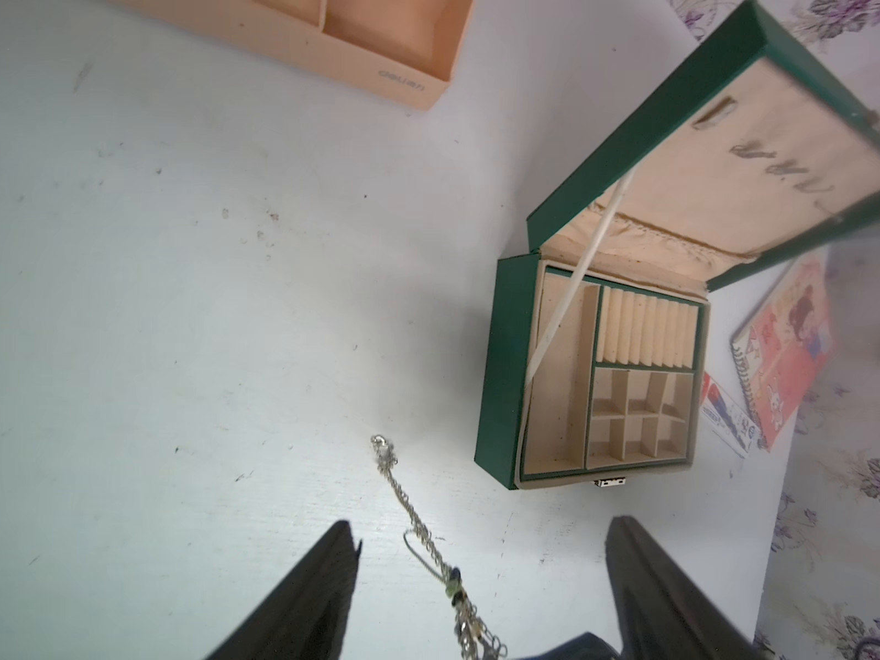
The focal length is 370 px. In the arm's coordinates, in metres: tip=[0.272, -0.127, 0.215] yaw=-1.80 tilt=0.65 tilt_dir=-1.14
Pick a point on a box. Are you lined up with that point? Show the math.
Box: at (770, 168)
Spot straight below the gripper: (342, 375)
Gap right in the picture ≈ 0.243 m
Gap up in the picture ≈ 0.133 m
Picture right, in the arm's axes = (cos(yaw), sin(yaw)) = (cos(-1.80), sin(-1.80)) = (-0.227, -0.974)
Picture up, in the arm's axes = (-sin(yaw), cos(yaw)) = (0.974, -0.227)
Move = gap right × picture right + gap up × picture up = 0.243 × (-0.227, -0.974) + 0.133 × (0.974, -0.227) = (0.074, -0.267) m
Target = tip + move = (0.272, -0.127) + (0.074, -0.267) = (0.346, -0.394) m
Length of the move = √(0.074² + (-0.267)²) = 0.277 m
Lined up (within 0.02 m)? 0.277 ≥ 0.02, so no
